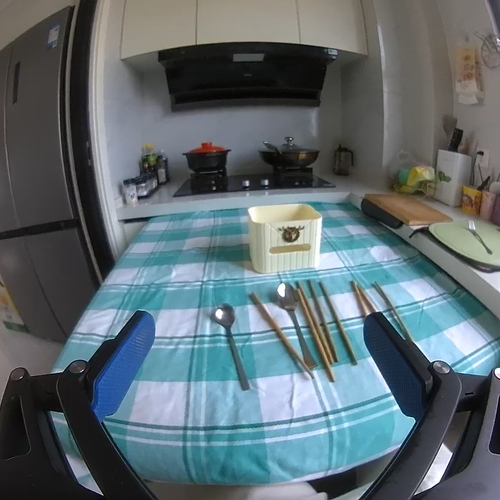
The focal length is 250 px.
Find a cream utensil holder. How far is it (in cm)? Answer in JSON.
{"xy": [283, 232], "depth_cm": 53.9}
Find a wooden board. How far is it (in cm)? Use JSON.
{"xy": [404, 207], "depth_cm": 76.4}
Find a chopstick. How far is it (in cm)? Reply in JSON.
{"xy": [267, 316], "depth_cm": 43.9}
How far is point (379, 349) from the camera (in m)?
0.09
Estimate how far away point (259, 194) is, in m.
1.03
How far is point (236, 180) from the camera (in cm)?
130.0
